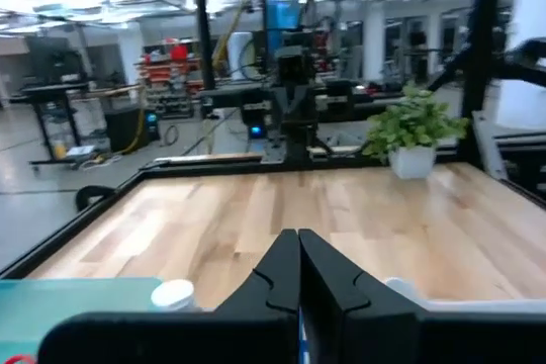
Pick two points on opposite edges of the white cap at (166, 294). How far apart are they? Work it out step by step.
Real size ≈ 2.8 cm
Edges: (151, 294), (193, 294)
Size in the image = 193 - 151 = 42 px
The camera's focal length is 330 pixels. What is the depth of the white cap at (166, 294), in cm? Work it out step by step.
Distance = focal length × real size / size in the image = 330 × 2.8 / 42 = 22.0 cm
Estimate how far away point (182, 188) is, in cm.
69.6
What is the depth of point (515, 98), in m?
3.766
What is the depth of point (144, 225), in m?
0.544
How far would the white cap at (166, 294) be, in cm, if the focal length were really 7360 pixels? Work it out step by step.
Distance = focal length × real size / size in the image = 7360 × 2.8 / 42 = 490.7 cm
